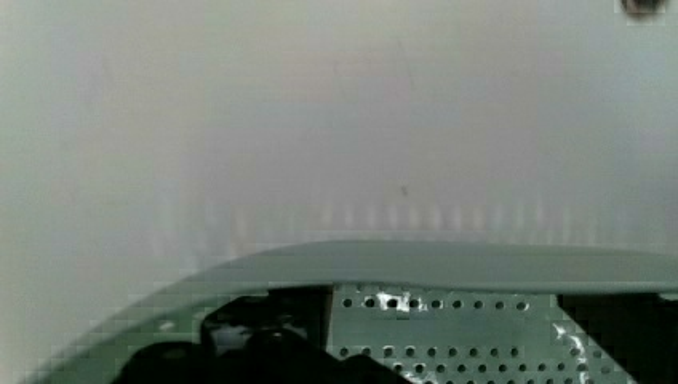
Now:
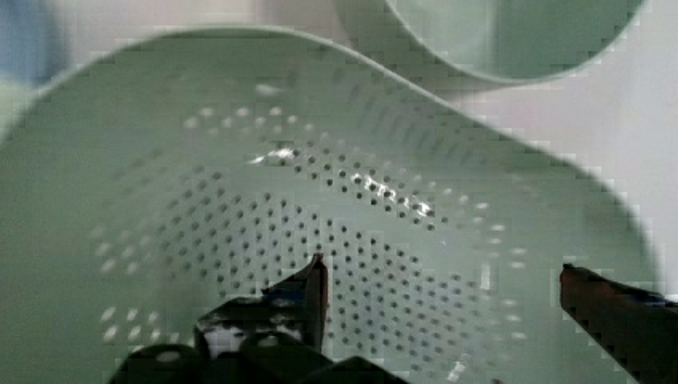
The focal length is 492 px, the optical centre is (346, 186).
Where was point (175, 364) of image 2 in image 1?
on the gripper
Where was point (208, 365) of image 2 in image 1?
on the gripper
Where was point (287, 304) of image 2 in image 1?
on the gripper
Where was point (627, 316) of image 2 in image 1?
on the gripper
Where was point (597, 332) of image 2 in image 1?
on the gripper
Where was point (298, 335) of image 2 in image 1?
on the gripper
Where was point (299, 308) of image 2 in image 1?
on the gripper
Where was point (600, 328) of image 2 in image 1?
on the gripper
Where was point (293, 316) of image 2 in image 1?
on the gripper
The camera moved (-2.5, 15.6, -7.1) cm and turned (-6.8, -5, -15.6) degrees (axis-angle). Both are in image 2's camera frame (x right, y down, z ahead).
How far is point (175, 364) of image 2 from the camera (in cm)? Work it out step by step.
Match in image 1: it moves with the camera, so can't triangulate
Depth ~ 9.4 cm
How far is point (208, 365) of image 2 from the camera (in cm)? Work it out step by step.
Match in image 1: it moves with the camera, so can't triangulate
Depth ~ 9.8 cm
